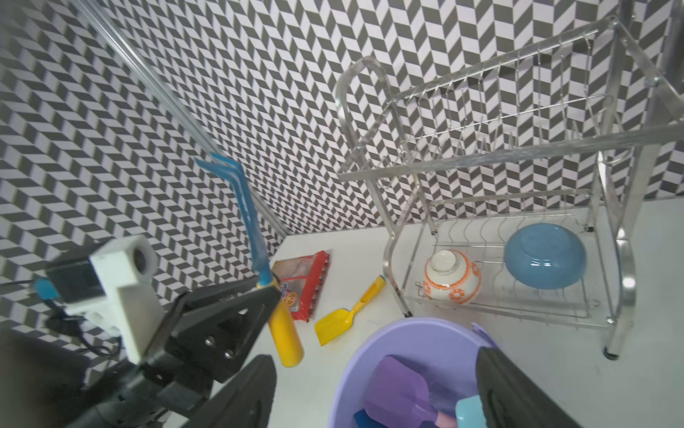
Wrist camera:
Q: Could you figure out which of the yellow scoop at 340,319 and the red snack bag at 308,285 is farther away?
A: The red snack bag
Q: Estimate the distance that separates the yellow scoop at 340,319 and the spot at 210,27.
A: Around 660 mm
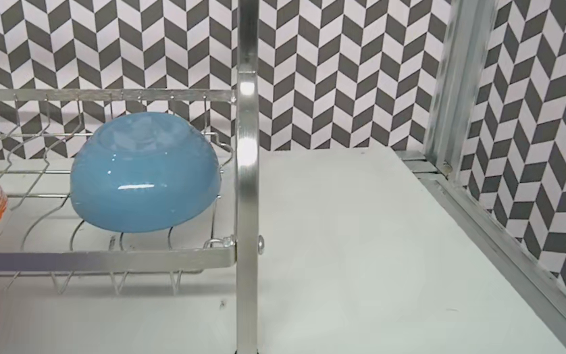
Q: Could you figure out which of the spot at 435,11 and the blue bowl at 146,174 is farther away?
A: The spot at 435,11
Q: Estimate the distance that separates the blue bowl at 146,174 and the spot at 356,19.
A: Around 326 mm
